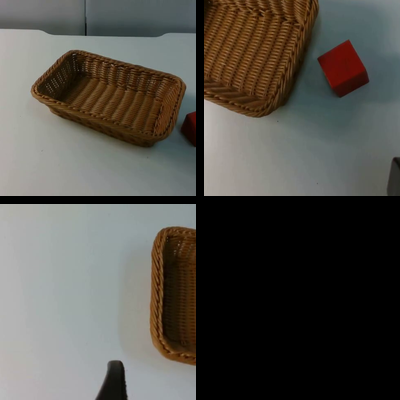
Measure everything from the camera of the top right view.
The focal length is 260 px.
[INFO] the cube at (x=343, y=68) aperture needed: 5 centimeters
